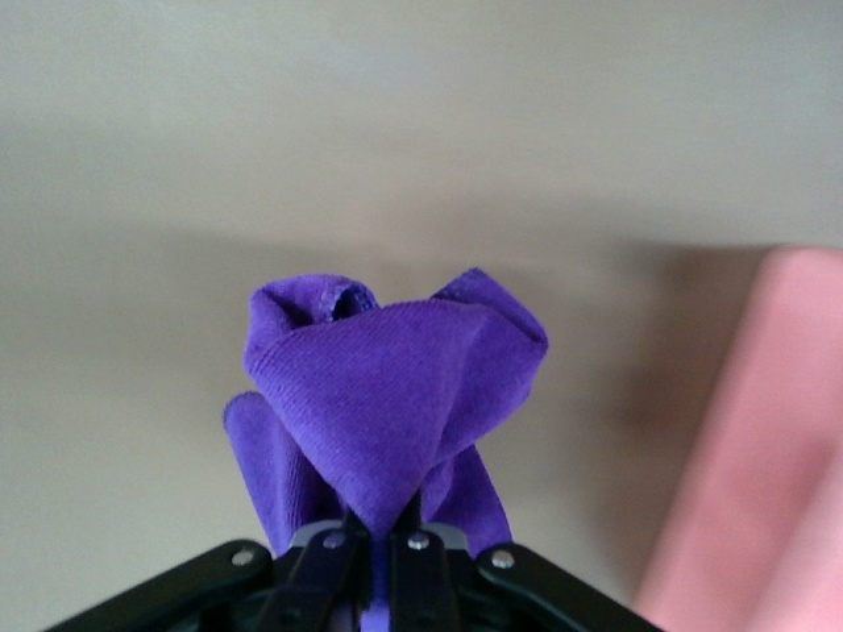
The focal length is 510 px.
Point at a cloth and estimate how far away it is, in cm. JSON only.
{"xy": [370, 408], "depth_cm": 13.3}
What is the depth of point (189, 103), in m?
0.249
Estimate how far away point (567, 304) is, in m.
0.287
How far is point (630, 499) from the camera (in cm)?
33.8
